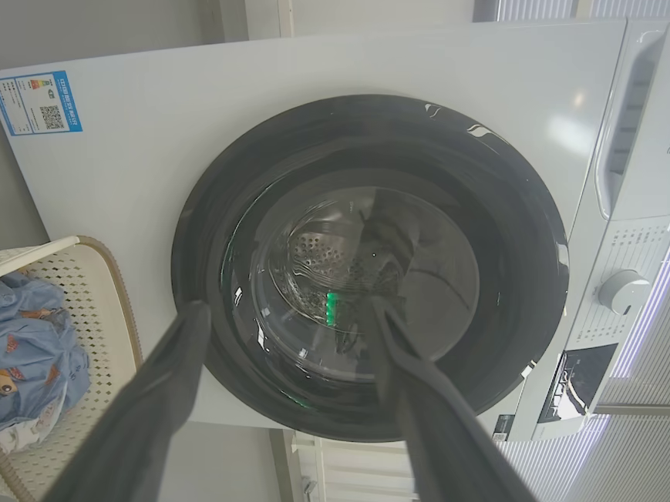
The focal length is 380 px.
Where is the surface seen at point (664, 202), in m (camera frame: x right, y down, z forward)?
(0.347, -0.052, 0.430)

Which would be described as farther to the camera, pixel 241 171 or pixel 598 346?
pixel 598 346

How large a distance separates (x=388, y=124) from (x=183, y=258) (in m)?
0.281

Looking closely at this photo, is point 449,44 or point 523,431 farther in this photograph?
point 523,431

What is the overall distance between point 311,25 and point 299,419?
0.955 meters

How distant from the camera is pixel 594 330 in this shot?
20.44 inches

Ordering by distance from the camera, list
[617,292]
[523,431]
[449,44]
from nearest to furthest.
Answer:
1. [449,44]
2. [617,292]
3. [523,431]

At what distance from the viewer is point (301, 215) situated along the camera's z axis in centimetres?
48.8

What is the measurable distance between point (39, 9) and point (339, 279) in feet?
1.935

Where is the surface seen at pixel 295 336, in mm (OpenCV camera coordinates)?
(-62, 131, 579)

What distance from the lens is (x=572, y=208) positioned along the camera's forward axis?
43.3 cm

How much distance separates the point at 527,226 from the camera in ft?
1.359

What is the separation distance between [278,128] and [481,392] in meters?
0.414

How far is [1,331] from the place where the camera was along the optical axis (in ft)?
1.185

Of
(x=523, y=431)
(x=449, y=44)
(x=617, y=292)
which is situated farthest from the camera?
(x=523, y=431)

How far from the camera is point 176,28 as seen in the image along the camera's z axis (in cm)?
75.0

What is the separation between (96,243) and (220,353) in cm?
21.8

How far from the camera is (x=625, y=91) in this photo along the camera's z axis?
375mm

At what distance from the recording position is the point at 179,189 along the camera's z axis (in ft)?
1.461

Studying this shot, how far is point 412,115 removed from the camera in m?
0.367

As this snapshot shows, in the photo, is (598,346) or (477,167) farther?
(598,346)

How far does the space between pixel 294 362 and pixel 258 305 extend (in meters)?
0.101

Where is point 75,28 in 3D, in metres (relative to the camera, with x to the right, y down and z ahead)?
(-0.421, -0.363, 0.563)
